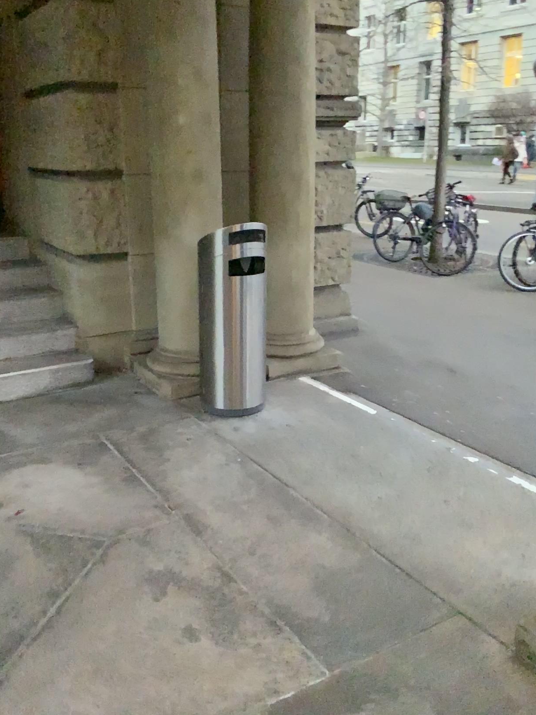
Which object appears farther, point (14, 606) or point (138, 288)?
point (138, 288)

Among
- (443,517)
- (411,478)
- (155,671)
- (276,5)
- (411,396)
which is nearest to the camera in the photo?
(155,671)

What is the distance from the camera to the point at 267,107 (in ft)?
13.5

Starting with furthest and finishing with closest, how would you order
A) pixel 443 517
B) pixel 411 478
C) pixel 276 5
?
1. pixel 276 5
2. pixel 411 478
3. pixel 443 517

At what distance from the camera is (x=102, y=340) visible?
4531 mm

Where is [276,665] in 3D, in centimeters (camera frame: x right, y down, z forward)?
(2, 87, 201)

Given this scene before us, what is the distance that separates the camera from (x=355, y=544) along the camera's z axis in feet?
8.55

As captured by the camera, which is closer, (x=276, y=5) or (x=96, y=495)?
(x=96, y=495)

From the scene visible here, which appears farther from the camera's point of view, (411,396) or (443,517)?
(411,396)

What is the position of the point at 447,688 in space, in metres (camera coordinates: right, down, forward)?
(0.48, 0.89, 1.94)

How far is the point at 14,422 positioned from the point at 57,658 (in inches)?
74.2

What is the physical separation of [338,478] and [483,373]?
2.27 m

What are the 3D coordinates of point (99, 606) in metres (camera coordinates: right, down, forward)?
(-0.54, 0.79, 2.25)

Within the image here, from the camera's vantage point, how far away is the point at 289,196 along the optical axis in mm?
4256

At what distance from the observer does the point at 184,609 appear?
7.34ft

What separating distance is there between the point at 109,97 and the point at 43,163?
0.57 m

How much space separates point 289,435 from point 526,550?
131cm

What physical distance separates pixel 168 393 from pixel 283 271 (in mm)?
1057

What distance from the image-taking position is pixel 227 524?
2.74m

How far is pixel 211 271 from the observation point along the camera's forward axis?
11.8ft

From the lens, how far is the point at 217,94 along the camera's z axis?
3.86m

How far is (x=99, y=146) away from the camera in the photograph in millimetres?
4198

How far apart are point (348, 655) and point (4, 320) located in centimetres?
328
